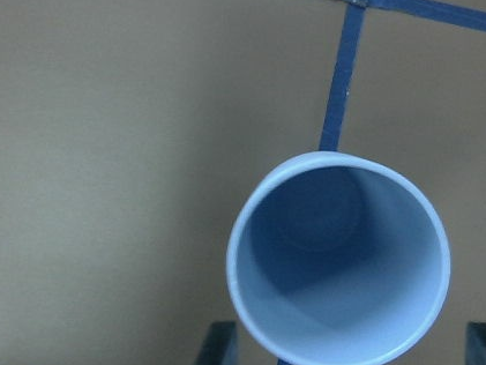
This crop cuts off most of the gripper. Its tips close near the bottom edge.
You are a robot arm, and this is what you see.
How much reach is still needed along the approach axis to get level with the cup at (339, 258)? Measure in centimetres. 12.1 centimetres.
